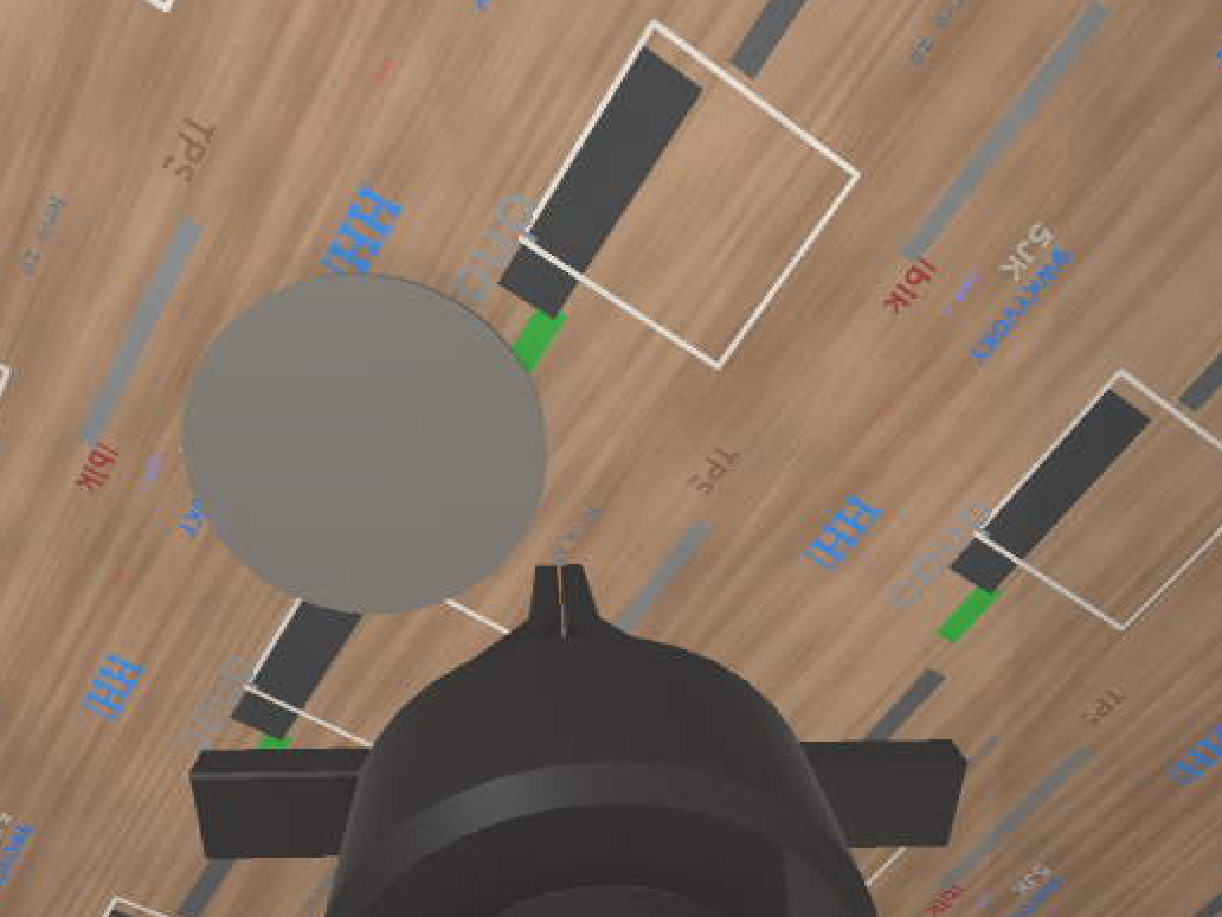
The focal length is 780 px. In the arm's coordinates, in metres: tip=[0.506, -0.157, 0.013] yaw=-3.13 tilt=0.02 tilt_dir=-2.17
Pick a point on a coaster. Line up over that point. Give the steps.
Coaster: at (365, 444)
Where the gripper would land: (549, 500)
Gap right in the image ≈ -0.053 m
Gap up in the image ≈ 0.020 m
Image right, in the arm's axes = (cos(yaw), sin(yaw)) = (cos(-3.13), sin(-3.13)) = (-1.000, -0.012)
Image up, in the arm's axes = (-sin(yaw), cos(yaw)) = (0.012, -1.000)
Move = gap right * image right + gap up * image up = -0.053 * (-1.000, -0.012) + 0.020 * (0.012, -1.000) = (0.053, -0.019) m
New position = tip + move = (0.506, -0.157) + (0.053, -0.019) = (0.559, -0.176) m
Length of the move = sqrt(0.053^2 + (-0.019)^2) = 0.056 m
Lined up to begin with (within 0.02 m)? 0.056 >= 0.02, so no
